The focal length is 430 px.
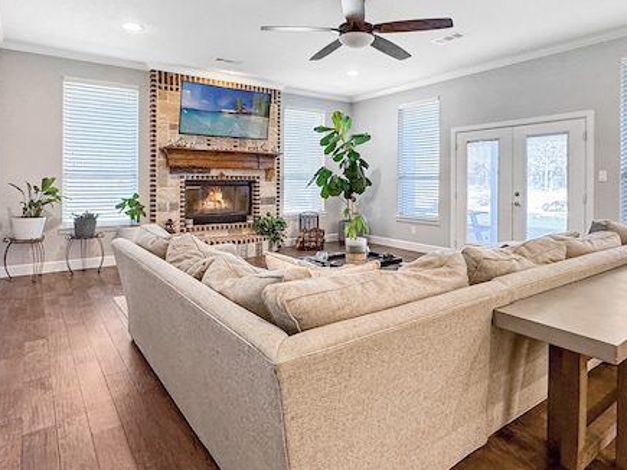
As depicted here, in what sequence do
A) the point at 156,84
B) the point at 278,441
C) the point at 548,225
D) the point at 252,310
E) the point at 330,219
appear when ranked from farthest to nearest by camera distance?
the point at 330,219, the point at 156,84, the point at 548,225, the point at 252,310, the point at 278,441

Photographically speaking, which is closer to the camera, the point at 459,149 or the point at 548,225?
the point at 548,225

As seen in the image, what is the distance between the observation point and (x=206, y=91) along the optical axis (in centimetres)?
637

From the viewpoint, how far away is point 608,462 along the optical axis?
1.70 meters

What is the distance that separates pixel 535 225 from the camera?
17.1ft

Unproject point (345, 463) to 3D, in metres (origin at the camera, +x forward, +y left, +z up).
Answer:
(1.28, -0.10, -0.68)

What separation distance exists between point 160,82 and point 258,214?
2363 millimetres

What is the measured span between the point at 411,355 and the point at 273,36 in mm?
4328

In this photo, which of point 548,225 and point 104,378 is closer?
point 104,378

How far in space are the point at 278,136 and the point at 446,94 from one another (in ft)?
9.00

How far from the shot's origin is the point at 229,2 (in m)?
3.89

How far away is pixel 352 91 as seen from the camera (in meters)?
7.47

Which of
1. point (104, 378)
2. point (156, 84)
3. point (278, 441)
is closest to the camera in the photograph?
point (278, 441)

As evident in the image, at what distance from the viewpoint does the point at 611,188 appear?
4473mm

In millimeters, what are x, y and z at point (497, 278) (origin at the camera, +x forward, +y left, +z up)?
(1780, -791, -187)

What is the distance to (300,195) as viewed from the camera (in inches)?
300

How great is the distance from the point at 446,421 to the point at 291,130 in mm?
6362

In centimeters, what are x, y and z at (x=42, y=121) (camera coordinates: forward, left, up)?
(539, 327, 138)

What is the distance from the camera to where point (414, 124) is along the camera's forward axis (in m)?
6.84

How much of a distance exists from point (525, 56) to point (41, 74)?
5.93 m

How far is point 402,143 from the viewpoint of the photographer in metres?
7.09

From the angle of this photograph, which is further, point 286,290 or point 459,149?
point 459,149

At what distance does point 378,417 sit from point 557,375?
0.85m
